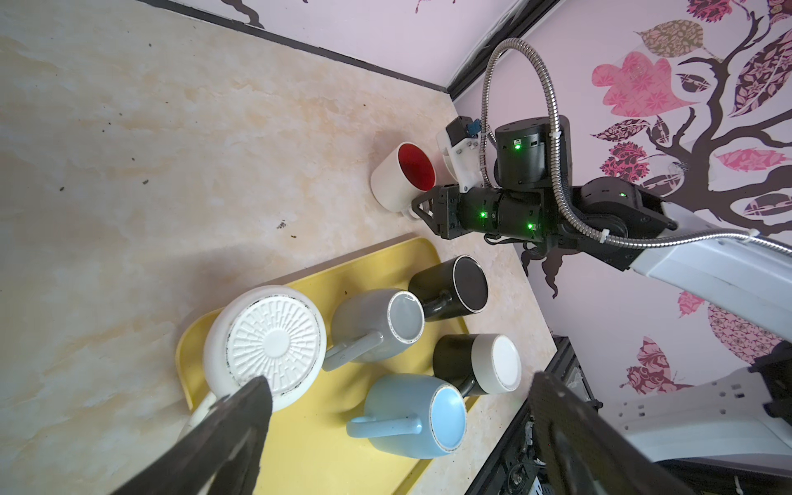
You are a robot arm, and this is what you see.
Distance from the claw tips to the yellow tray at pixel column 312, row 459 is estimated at 271 millimeters.
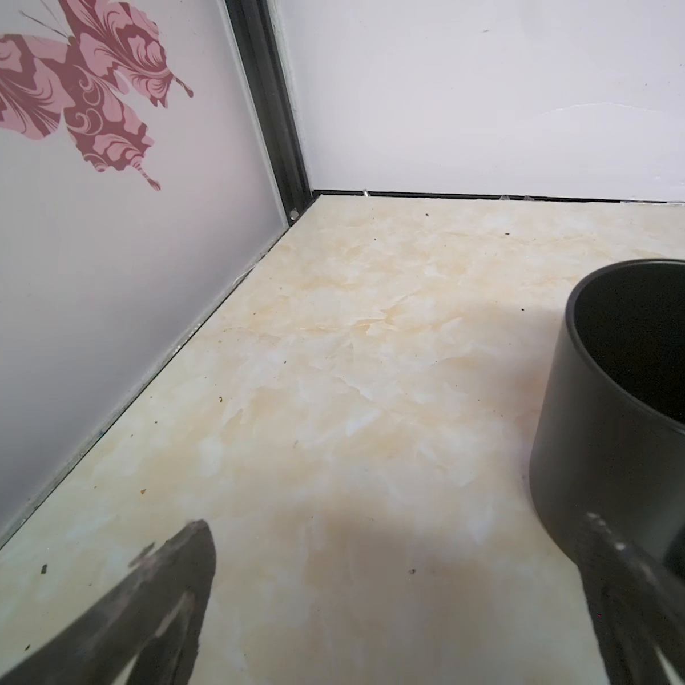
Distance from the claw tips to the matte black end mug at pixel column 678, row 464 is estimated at 79 millimeters.
